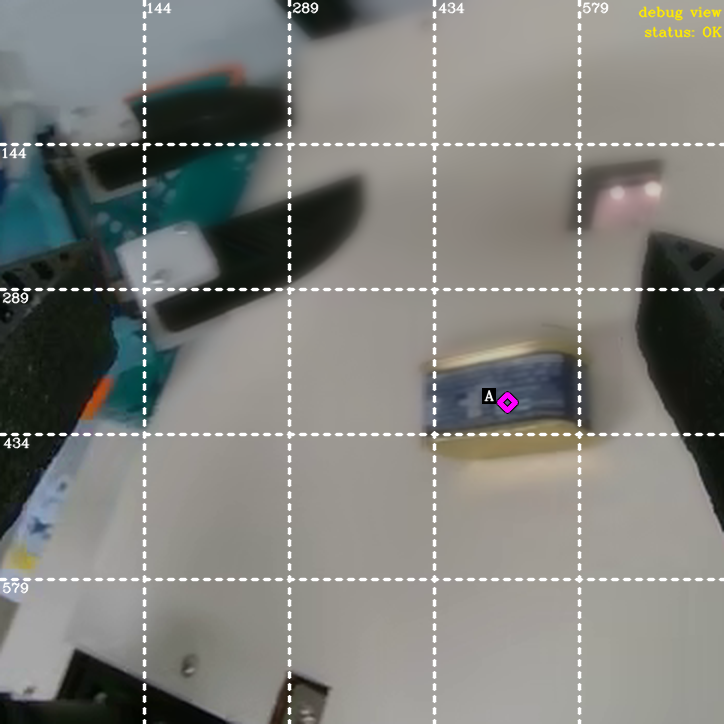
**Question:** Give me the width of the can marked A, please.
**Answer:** 6.5 centimeters

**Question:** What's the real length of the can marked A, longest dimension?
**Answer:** 9.6 centimeters

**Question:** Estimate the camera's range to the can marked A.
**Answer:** 45.1 centimeters

